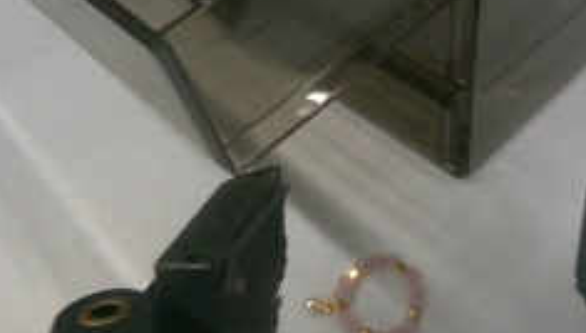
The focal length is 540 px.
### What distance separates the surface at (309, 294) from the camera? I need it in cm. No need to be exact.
16

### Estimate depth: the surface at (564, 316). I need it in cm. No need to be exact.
14

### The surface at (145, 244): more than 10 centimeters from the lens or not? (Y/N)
Y.

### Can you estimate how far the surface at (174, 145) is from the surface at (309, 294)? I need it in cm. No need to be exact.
8

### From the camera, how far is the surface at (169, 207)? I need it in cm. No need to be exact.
19

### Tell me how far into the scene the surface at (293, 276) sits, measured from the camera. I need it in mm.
163

